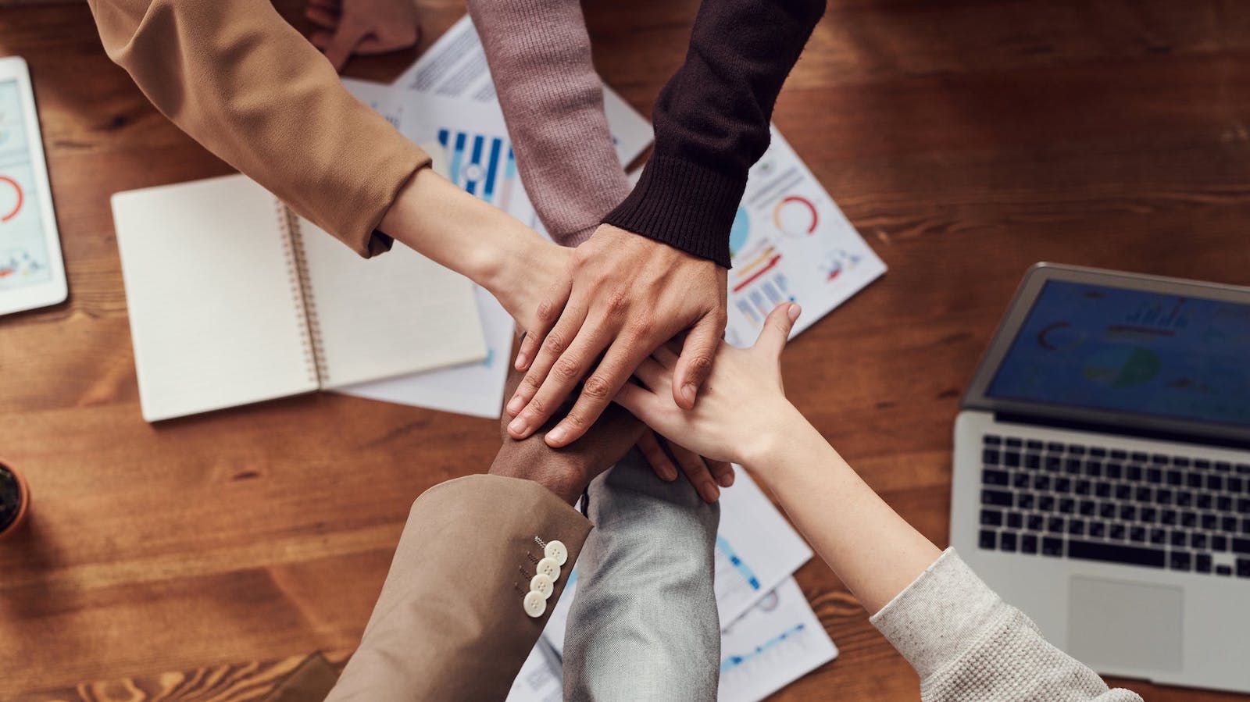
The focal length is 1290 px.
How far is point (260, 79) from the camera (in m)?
0.962
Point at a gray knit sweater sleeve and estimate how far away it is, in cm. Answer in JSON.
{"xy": [980, 643], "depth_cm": 86.7}
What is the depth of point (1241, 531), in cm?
109.1
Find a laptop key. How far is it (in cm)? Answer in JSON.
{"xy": [1116, 554], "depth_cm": 109.0}
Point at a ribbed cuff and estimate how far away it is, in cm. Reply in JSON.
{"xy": [683, 208], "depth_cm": 100.1}
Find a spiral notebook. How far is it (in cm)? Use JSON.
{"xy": [273, 302], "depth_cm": 115.5}
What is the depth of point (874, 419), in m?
1.169
